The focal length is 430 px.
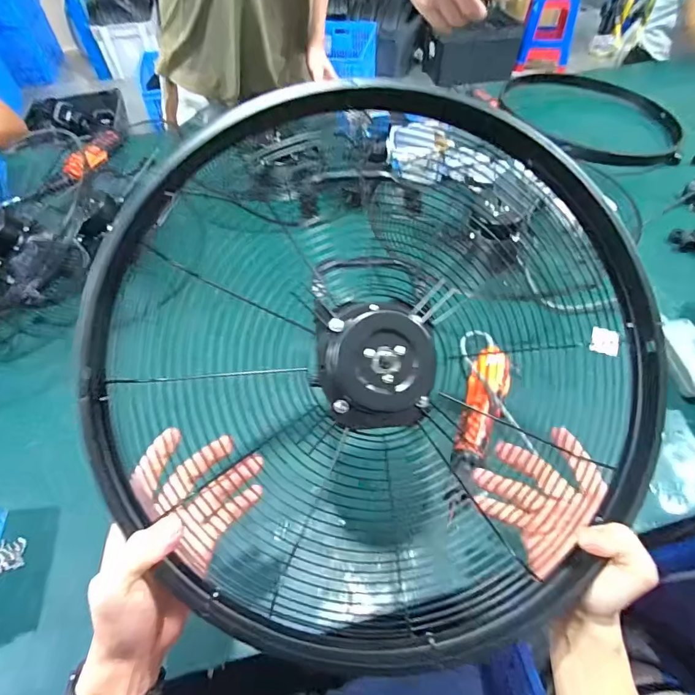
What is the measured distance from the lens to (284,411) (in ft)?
1.265

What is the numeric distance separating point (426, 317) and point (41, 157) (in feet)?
4.602

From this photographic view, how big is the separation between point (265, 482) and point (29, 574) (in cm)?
33.1

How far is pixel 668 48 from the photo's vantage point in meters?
1.478

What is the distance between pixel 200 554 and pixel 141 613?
5.9cm

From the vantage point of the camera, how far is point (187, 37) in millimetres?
994

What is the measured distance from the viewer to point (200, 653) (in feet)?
1.405

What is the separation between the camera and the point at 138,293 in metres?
0.352

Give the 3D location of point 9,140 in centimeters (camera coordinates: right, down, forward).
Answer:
(-92.2, -56.4, 117.3)

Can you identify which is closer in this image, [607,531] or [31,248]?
[607,531]

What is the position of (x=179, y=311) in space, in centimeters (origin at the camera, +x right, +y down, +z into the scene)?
(-14.5, -3.1, 37.2)

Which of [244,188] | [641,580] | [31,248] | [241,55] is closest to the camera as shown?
[641,580]

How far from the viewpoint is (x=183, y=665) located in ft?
1.371

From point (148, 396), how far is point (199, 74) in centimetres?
100.4

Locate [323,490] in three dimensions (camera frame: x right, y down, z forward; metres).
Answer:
(-0.021, 0.127, 0.381)

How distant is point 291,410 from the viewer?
0.385 m

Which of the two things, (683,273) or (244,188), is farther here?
(683,273)

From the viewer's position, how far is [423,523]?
0.379 metres

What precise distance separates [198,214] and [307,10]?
0.919 m

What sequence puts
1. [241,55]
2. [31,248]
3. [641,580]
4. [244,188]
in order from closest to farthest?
[641,580] → [244,188] → [31,248] → [241,55]

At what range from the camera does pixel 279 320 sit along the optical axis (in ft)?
1.276

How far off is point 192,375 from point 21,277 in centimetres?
55.4

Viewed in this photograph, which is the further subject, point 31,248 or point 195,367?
point 31,248
